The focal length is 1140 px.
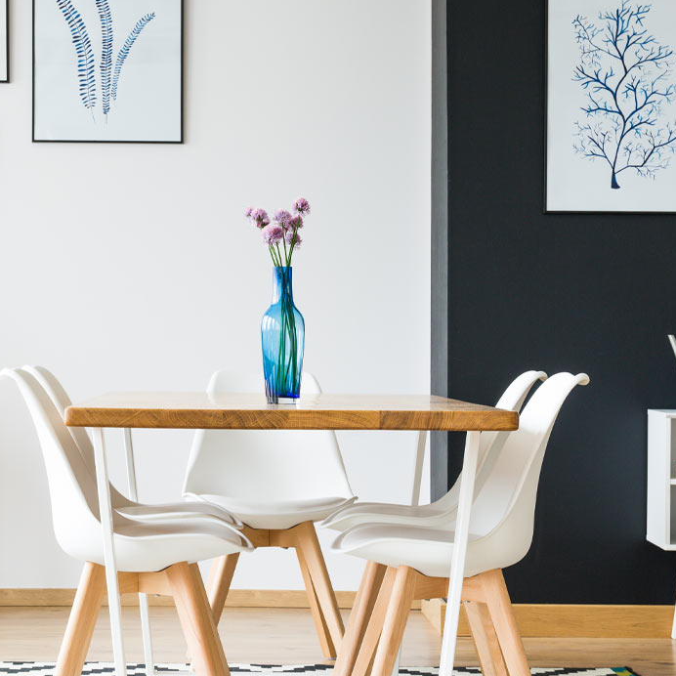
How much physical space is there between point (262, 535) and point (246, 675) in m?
0.36

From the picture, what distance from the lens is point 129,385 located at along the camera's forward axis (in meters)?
4.02

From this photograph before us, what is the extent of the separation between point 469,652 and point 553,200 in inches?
55.9

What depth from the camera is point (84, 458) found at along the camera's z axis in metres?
2.66

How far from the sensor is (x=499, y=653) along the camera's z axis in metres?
2.64

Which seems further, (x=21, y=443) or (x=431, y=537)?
(x=21, y=443)

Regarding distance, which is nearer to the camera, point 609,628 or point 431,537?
point 431,537

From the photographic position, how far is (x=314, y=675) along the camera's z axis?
2.96 metres

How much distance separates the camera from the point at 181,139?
13.2 feet

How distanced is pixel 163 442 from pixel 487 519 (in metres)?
1.79

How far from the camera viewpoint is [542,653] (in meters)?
3.36

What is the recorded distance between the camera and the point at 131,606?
150 inches

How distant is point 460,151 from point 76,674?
2082 millimetres

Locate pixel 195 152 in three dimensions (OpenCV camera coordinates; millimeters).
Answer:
(-506, -658, 4047)

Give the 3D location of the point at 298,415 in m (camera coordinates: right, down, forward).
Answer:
(-0.07, 0.14, 2.09)

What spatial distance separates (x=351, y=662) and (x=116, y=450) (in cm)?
157

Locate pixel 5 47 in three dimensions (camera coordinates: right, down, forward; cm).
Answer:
(-117, -102, 398)

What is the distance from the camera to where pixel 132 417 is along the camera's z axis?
2069 millimetres

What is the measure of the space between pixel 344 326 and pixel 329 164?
1.90 ft

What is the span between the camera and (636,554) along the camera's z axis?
362cm

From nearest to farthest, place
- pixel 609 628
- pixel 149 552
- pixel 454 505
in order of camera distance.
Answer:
pixel 149 552
pixel 454 505
pixel 609 628

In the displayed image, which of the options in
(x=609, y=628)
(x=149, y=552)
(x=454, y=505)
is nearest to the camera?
(x=149, y=552)

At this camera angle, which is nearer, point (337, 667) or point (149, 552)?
point (149, 552)
